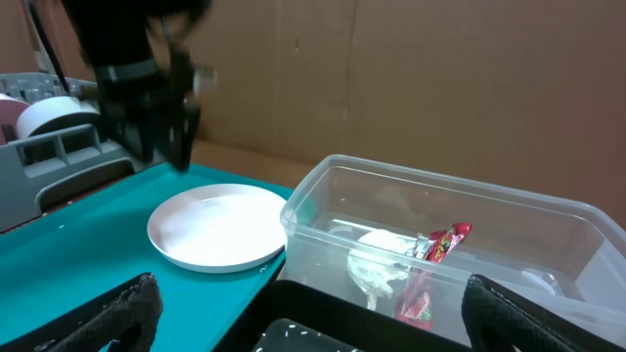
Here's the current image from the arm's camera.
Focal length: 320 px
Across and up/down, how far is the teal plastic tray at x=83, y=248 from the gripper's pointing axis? You'd move 10.7 in to the left and 6.5 in down.
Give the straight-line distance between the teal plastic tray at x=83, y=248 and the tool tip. 15.4 in away.
